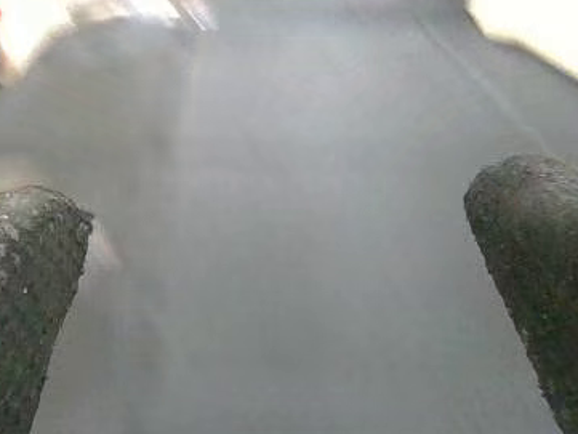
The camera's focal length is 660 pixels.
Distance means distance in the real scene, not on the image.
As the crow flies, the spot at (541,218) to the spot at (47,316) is 6.5 cm.
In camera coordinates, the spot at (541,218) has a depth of 8.6 cm.
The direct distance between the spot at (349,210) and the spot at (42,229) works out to 28.4 cm.
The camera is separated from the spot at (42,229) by 8.5 cm.
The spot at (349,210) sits 36.1 cm from the camera.
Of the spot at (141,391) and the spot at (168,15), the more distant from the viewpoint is the spot at (168,15).
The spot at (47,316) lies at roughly 8.5 cm from the camera.
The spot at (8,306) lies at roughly 7.3 cm from the camera.
